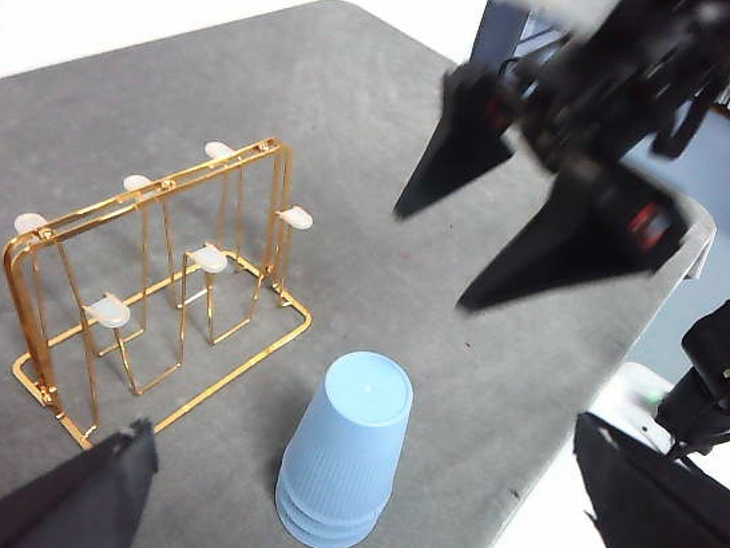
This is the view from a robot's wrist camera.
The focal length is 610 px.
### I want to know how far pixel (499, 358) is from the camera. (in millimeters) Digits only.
629

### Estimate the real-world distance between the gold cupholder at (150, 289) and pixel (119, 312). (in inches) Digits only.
8.6

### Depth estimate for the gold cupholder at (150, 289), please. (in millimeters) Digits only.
596

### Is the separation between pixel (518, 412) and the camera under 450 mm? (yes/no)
no

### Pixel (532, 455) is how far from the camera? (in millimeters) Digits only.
552

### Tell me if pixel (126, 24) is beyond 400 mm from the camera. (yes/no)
yes

